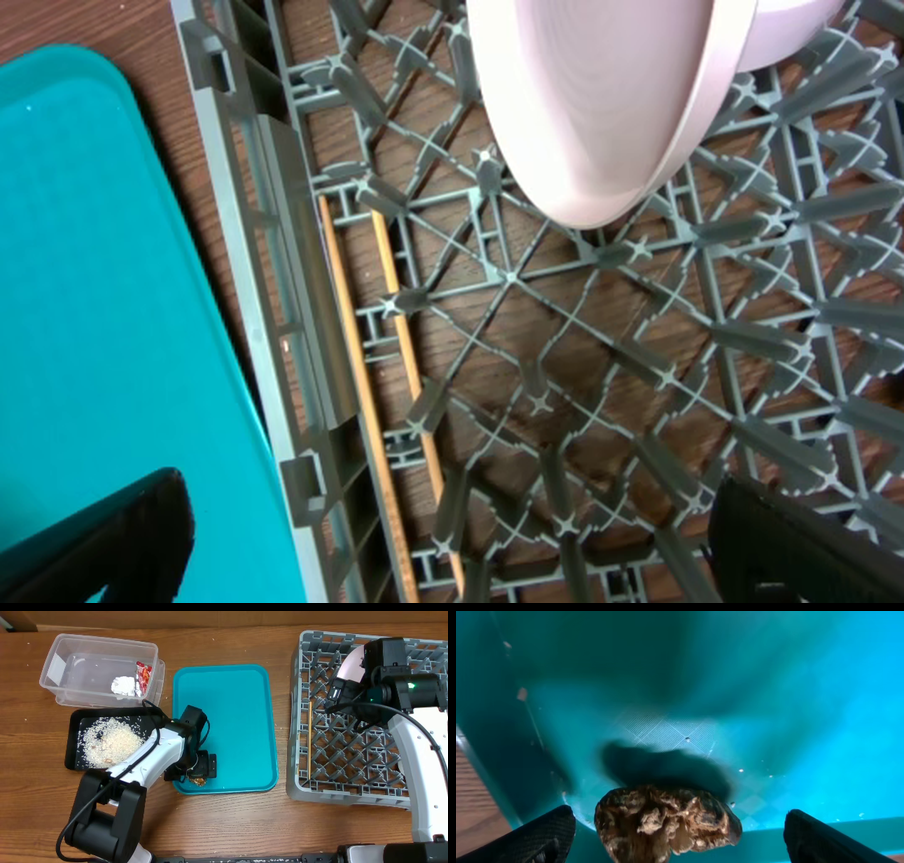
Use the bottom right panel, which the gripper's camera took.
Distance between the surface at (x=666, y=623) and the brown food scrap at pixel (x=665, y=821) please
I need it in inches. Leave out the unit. 2.7
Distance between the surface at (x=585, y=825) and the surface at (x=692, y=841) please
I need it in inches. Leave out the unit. 2.3
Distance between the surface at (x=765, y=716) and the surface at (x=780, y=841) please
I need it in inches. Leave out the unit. 3.3
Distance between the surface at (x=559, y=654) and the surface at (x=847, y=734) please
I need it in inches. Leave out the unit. 4.7
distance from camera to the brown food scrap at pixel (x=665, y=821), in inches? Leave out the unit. 3.4
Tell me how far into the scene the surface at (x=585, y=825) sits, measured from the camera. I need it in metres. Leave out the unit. 0.114
